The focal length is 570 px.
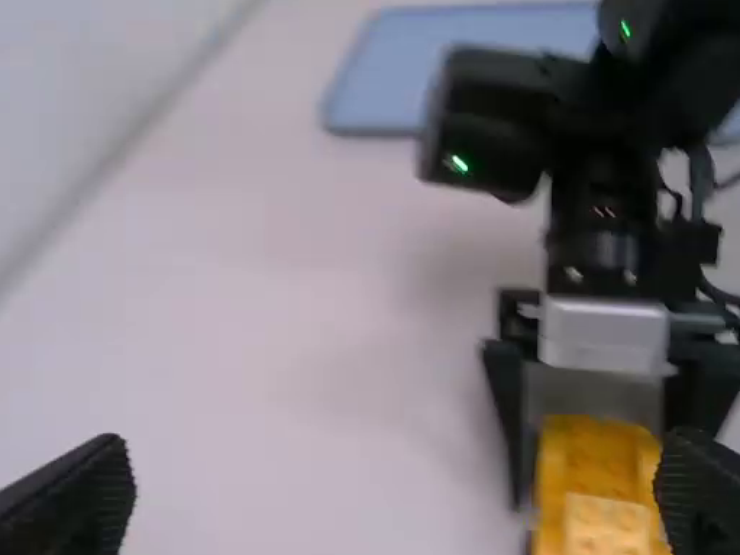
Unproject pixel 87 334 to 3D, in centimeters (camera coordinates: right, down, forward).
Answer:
(-19.7, 3.9, 40.3)

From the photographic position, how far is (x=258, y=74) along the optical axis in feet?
2.122

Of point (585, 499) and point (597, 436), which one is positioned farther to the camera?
point (597, 436)

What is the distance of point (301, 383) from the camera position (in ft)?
1.150

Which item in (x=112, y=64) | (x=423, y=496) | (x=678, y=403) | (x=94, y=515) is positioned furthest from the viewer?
(x=112, y=64)

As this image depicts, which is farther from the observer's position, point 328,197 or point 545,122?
point 328,197

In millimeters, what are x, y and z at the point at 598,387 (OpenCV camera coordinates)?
(132, 63, 322)

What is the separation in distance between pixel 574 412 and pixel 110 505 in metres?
0.273

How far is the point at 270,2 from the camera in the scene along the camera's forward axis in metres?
0.800

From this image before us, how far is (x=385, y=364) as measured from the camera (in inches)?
13.84

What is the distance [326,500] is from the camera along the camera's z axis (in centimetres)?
29.8

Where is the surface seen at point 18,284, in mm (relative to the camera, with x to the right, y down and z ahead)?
(-282, 6, 462)

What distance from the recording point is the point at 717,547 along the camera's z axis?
8.1 cm

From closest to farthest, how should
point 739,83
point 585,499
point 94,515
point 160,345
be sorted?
point 94,515
point 739,83
point 585,499
point 160,345

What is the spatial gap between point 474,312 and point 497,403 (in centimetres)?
11.2

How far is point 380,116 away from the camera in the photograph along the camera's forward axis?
1.773 feet

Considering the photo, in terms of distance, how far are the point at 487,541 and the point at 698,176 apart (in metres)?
0.199

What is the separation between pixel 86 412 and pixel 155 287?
0.339 feet

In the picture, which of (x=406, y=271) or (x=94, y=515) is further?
(x=406, y=271)

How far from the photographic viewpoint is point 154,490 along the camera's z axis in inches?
12.44

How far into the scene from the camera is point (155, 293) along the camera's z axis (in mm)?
422

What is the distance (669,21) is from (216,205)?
37.3cm

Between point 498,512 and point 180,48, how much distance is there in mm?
571
